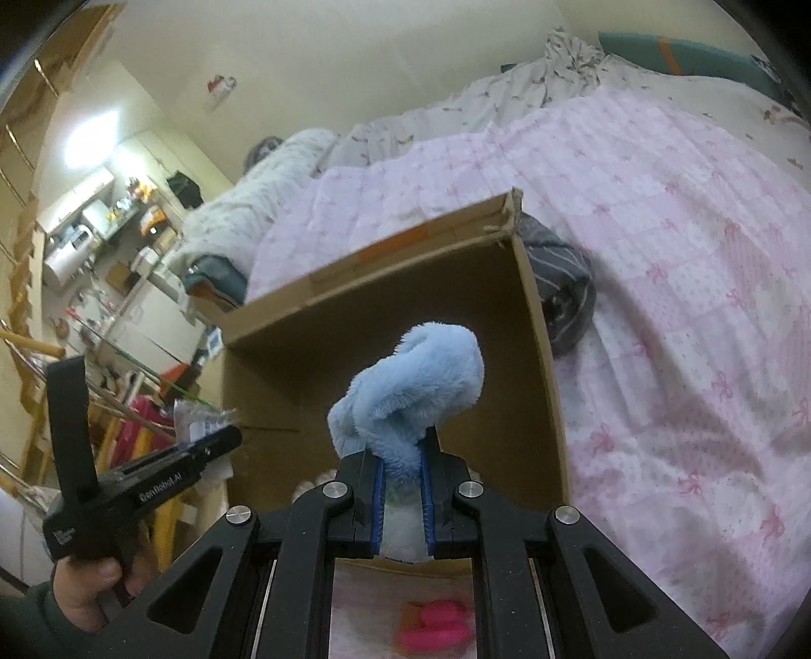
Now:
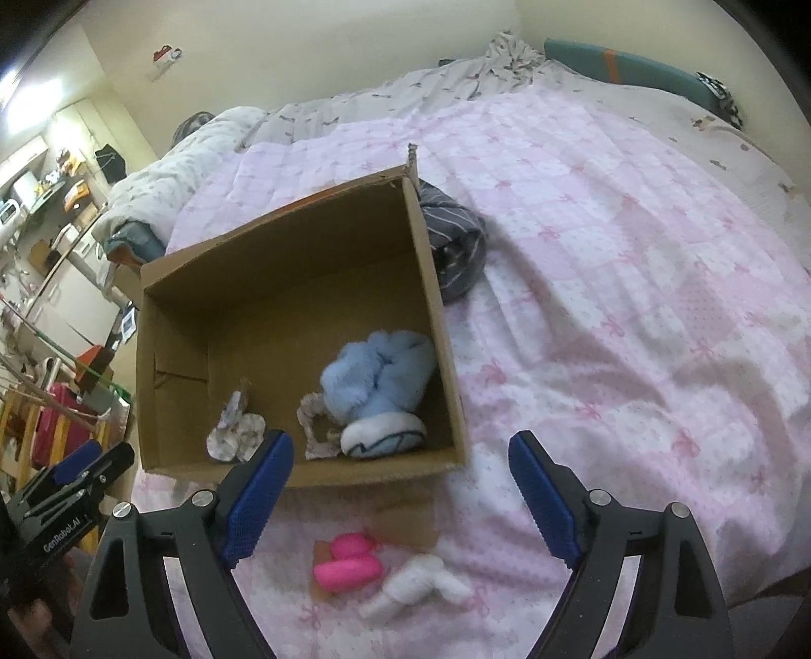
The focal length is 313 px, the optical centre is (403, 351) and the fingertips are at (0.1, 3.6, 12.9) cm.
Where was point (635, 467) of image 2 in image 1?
[725, 551]
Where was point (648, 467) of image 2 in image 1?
[737, 550]
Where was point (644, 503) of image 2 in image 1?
[724, 588]
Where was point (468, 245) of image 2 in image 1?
[577, 293]
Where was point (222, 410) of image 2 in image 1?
[313, 462]
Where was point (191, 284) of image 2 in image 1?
[278, 339]
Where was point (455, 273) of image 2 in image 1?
[564, 325]
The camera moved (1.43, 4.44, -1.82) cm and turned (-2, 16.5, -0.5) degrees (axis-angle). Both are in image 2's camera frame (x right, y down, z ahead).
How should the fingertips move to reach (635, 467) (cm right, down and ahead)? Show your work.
Same point in image 1: (725, 551)
Lens distortion: too large to triangulate
Estimated depth ≈ 15.1 cm
Right of the camera ≈ 15.1 cm
Down from the camera ≈ 7.6 cm
From the fingertips = (right, down, depth) − fingertips = (15.1, 7.6, 15.1) − (0.1, 3.6, 12.9) = (15.0, 4.0, 2.2) cm
Between the fingers? no
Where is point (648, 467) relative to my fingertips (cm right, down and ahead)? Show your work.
Same point in image 1: (737, 550)
Lens distortion: too large to triangulate
Estimated depth ≈ 14.5 cm
Right of the camera ≈ 15.9 cm
Down from the camera ≈ 7.5 cm
From the fingertips = (right, down, depth) − fingertips = (15.9, 7.5, 14.5) − (0.1, 3.6, 12.9) = (15.8, 3.9, 1.6) cm
Between the fingers? no
